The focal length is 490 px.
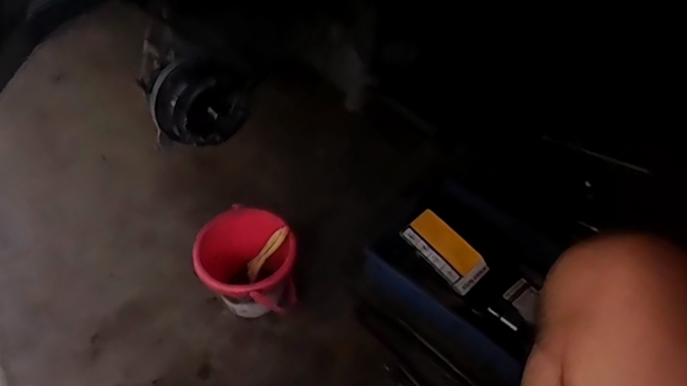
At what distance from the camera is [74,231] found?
0.91 m

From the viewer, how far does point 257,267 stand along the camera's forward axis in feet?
2.63

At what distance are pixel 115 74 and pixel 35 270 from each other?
0.64 metres

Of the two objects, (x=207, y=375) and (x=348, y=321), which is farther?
(x=348, y=321)

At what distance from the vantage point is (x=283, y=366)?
29.80 inches

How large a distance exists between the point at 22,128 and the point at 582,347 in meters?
1.18

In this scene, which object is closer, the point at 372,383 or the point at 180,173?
the point at 372,383

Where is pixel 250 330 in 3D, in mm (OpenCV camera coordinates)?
(-155, 228, 806)

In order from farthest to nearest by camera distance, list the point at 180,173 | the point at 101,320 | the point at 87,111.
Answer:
the point at 87,111 → the point at 180,173 → the point at 101,320

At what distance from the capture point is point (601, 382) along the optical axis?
0.36 meters

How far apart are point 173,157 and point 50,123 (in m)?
0.31

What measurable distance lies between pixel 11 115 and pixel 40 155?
0.17 metres

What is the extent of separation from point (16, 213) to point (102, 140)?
0.727ft

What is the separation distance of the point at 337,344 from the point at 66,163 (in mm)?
683

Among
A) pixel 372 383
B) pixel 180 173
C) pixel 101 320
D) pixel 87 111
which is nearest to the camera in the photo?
pixel 372 383

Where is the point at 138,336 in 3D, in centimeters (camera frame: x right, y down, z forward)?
(-33.4, 23.3, 79.1)

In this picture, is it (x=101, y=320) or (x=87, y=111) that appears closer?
(x=101, y=320)

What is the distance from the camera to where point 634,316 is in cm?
35.4

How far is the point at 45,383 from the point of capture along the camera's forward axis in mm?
742

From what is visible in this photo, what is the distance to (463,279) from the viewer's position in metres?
0.84

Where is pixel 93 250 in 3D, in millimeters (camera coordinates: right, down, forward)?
(-454, 105, 883)

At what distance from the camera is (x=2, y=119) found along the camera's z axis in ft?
3.63

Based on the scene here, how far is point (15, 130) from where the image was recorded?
108.4 centimetres
